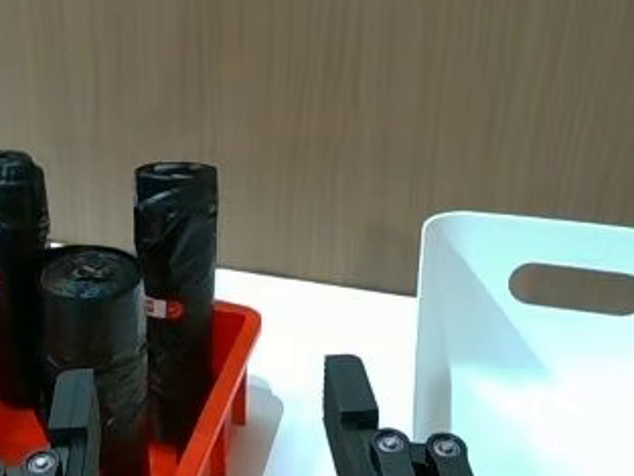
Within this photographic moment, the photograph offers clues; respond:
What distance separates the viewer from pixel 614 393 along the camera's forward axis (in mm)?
530

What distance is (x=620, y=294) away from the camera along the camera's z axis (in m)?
0.610

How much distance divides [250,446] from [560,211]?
0.275m

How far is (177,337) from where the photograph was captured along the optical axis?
0.438 meters

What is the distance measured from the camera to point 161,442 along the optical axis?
18.17 inches

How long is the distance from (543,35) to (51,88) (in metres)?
0.370

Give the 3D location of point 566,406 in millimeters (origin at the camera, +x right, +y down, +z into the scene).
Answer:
(150, 101, 532)

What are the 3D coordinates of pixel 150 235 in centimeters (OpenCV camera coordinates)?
(-8.7, -0.1, 41.5)

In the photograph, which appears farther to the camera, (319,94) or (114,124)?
(114,124)

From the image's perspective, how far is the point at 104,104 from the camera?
2.017 feet

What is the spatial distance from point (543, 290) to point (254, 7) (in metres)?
0.296

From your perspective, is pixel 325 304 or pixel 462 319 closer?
pixel 462 319

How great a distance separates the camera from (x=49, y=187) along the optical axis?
65.8cm

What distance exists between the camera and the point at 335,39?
56.3 cm

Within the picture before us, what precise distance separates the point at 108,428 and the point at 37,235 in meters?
0.145

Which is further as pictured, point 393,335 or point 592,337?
point 393,335

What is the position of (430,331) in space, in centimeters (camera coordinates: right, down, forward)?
(6.7, 5.6, 51.6)

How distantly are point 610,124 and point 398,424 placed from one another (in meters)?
0.244

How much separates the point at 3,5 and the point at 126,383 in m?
0.391

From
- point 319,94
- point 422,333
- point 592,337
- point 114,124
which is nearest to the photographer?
point 422,333

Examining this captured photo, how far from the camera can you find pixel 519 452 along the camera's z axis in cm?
49.9

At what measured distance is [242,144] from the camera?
61.2cm

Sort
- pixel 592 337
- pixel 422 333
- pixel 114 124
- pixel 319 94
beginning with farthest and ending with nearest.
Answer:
pixel 114 124
pixel 319 94
pixel 592 337
pixel 422 333
